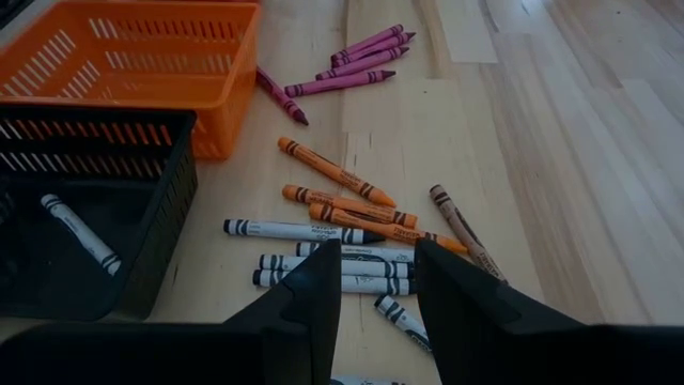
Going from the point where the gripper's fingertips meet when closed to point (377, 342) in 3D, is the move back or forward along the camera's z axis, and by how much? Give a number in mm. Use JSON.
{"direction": "forward", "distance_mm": 59}

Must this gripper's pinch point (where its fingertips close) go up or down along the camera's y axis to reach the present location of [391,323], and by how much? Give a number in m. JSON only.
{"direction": "down", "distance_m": 0.046}

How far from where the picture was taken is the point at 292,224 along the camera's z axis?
20.1 cm

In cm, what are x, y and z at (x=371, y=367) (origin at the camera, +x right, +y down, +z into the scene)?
(1.2, 8.1, 16.1)

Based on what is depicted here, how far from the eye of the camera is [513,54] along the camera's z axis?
1.024 feet

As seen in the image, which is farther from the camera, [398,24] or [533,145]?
[398,24]

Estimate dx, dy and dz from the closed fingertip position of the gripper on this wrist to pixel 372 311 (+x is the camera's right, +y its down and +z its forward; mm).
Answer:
(3, 41, 67)

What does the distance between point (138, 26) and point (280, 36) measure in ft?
0.388

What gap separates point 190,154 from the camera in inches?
7.54

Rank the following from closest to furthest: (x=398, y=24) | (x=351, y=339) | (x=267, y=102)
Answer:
(x=351, y=339)
(x=267, y=102)
(x=398, y=24)

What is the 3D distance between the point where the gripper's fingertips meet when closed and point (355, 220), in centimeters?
9.3

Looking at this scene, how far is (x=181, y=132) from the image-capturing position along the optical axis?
178mm

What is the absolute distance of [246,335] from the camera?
0.116 feet

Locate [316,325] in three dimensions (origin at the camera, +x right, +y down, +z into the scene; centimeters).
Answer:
(-0.6, 2.6, 6.7)

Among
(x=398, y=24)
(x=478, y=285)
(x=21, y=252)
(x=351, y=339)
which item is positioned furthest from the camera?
(x=398, y=24)

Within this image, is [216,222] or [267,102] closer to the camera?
[216,222]

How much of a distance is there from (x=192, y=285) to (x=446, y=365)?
14.7 cm

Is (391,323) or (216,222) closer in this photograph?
(391,323)

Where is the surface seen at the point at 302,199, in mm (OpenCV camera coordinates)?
(-26, 4, 212)

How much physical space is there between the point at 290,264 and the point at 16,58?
22.0cm

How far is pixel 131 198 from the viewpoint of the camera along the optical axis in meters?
0.215

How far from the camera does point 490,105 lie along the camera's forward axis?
271mm

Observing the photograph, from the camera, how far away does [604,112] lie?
266 millimetres

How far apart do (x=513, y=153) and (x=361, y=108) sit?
4.49 inches

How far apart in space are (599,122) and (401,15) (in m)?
0.206

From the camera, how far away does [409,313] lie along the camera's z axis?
17.2cm

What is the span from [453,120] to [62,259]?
10.41 inches
